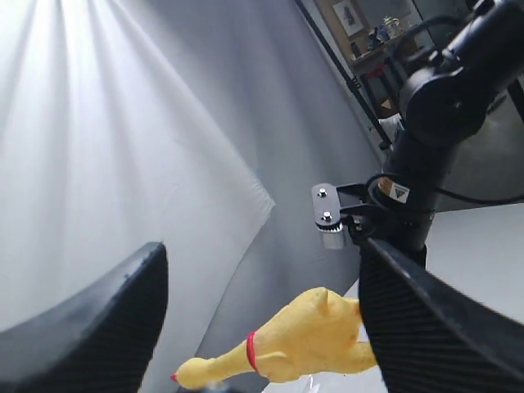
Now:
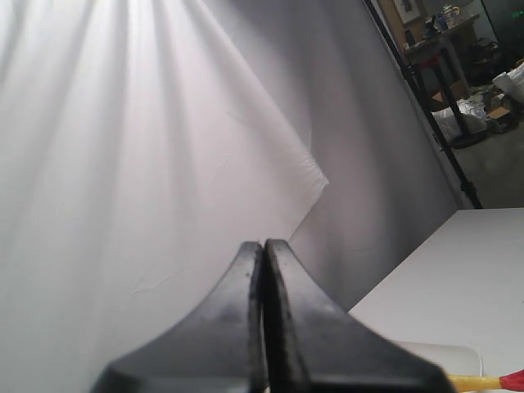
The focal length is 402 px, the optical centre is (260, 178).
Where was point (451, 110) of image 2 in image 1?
[400, 117]
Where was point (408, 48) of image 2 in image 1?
[355, 59]
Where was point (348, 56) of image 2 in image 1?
[291, 76]
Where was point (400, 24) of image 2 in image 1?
[346, 37]
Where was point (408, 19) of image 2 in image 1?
[352, 32]
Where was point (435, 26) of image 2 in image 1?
[377, 37]
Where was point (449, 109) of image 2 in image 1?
[398, 115]
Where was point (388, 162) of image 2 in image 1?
[338, 176]
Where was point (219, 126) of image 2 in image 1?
[167, 153]
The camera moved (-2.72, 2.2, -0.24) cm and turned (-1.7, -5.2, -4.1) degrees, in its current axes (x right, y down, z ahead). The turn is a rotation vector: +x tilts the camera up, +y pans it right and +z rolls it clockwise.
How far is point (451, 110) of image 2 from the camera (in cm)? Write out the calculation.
Match in image 1: (400, 117)
Lens distortion: small
With the camera's turn undone = (400, 117) rotated by (1.7, 5.2, 4.1) degrees = (448, 114)
Shift in y = 114 - 110 = 4 px, too small to triangulate
Depth by eye ~ 236.6 cm
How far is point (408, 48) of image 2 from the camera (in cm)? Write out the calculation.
Match in image 1: (355, 59)
Lens distortion: small
With the camera's turn undone = (355, 59) rotated by (1.7, 5.2, 4.1) degrees = (405, 51)
Shift in x = 405 - 408 = -3 px, too small to triangulate
Depth by eye ~ 342.8 cm
